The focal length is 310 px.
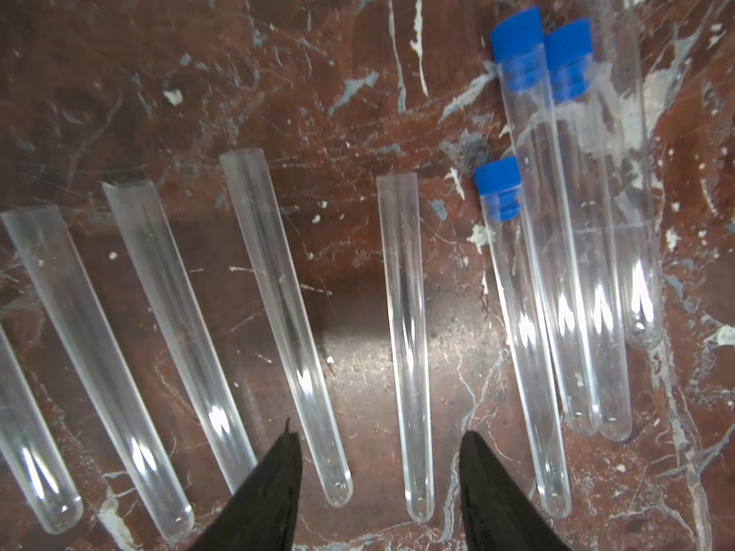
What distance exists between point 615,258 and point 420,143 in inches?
3.67

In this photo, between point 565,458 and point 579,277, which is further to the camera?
point 565,458

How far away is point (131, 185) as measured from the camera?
12.3cm

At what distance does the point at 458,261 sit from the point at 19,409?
205mm

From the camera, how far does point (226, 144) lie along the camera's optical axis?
0.12 m

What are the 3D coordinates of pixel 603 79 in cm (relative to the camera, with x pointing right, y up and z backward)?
(8.8, 6.8, -11.1)

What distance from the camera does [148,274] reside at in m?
0.13

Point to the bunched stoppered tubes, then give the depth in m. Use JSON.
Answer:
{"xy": [548, 239], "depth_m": 0.124}

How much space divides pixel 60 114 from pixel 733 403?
313 millimetres

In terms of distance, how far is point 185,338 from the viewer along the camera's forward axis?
0.14 m

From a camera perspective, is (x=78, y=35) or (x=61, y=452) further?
(x=61, y=452)

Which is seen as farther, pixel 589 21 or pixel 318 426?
pixel 318 426

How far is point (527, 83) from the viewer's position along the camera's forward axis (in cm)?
10.5

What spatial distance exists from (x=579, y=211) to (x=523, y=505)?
0.340 ft

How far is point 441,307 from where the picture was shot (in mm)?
133

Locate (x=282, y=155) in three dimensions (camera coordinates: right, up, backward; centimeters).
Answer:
(-3.2, 4.3, -12.0)

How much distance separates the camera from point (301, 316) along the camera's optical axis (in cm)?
13.4

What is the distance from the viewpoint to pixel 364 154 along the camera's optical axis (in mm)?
119
